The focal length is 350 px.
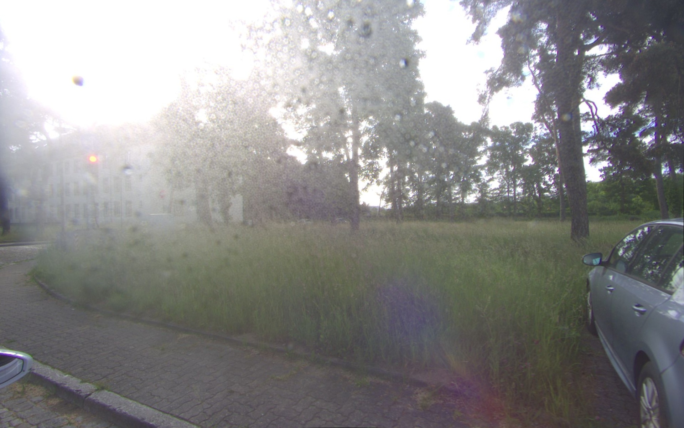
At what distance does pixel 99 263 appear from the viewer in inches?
275

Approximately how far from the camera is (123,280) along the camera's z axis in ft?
20.6

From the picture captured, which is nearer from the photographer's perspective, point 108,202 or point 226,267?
point 226,267

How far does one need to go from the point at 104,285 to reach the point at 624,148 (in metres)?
11.4

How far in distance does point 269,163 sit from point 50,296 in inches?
830

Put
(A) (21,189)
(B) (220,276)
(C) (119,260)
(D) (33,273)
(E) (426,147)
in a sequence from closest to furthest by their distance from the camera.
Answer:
(B) (220,276)
(C) (119,260)
(D) (33,273)
(E) (426,147)
(A) (21,189)

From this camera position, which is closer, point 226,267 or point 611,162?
point 226,267

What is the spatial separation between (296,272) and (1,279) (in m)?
8.91

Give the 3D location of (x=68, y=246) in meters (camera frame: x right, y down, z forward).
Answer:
(-7.37, 0.67, 9.41)

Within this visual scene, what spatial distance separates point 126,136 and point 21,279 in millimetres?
8217

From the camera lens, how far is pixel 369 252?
16.1ft

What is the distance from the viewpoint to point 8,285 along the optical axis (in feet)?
25.8

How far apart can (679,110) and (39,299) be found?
1195 centimetres

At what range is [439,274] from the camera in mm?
4018

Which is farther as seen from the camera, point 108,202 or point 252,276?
point 108,202

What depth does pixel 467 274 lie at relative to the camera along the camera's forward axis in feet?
13.4

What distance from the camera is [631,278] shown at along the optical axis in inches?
112

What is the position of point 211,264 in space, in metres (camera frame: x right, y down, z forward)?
(-2.05, 0.65, 5.45)

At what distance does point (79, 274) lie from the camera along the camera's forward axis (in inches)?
267

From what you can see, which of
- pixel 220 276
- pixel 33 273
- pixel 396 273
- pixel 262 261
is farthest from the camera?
pixel 33 273

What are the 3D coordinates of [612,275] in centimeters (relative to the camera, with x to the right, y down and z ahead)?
(271, 53, 351)

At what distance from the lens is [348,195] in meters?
22.1

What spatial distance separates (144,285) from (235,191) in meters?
22.0
